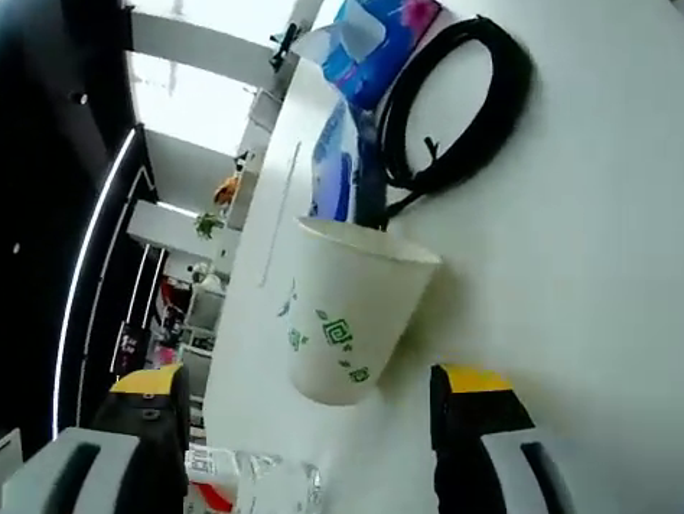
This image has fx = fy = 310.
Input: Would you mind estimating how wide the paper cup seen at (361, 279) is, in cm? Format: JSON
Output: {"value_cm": 5.7}
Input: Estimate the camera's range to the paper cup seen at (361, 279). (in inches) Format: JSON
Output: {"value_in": 4.9}
